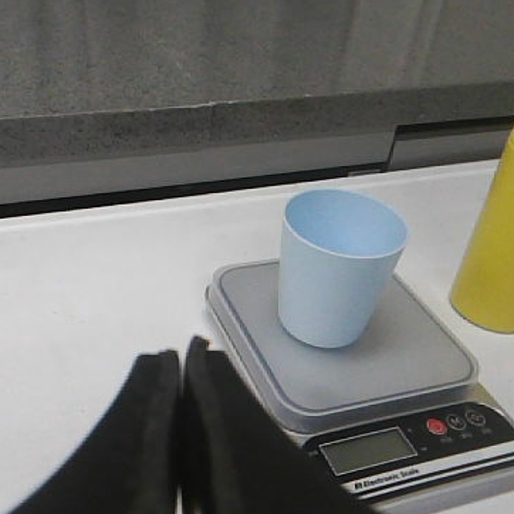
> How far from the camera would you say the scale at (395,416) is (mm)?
It's 426 mm away.
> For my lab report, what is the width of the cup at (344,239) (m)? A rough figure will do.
0.07 m wide.
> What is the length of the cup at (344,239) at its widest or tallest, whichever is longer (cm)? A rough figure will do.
Probably 10 cm.
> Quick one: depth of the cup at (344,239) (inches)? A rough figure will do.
Around 18 in.
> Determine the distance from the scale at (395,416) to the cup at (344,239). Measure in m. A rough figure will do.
Roughly 0.11 m in a straight line.
